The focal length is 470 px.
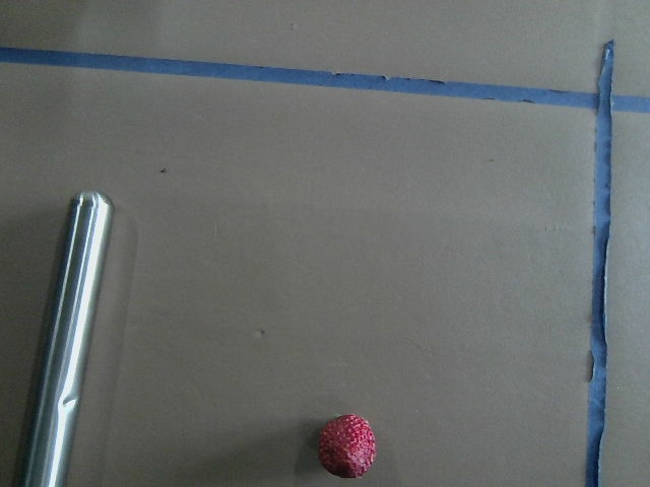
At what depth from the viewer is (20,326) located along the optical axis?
0.276m

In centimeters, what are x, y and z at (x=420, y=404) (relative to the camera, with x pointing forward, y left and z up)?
(26.9, -5.4, -9.0)

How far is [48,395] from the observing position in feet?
0.831

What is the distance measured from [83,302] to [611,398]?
30.3 centimetres

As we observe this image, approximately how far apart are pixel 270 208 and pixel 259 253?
0.091ft

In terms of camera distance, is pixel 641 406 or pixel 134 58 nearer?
pixel 641 406

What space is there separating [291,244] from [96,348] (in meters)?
0.128

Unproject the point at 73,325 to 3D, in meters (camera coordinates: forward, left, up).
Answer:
(0.260, 0.139, -0.044)

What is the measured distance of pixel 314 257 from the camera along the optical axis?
27.9 centimetres

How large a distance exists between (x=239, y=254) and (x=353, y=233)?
0.227ft

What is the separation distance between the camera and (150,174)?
0.286 metres

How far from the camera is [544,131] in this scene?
0.939 feet

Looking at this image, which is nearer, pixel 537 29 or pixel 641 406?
pixel 641 406

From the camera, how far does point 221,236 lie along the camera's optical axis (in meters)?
0.281

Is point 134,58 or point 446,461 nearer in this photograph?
point 446,461

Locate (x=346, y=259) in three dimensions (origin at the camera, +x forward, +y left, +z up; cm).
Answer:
(27.9, -1.3, -0.8)

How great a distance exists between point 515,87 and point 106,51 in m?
0.255

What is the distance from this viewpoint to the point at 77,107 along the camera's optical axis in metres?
0.291

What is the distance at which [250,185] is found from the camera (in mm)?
285

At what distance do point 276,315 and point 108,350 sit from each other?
0.100m

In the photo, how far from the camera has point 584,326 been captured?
0.273 meters
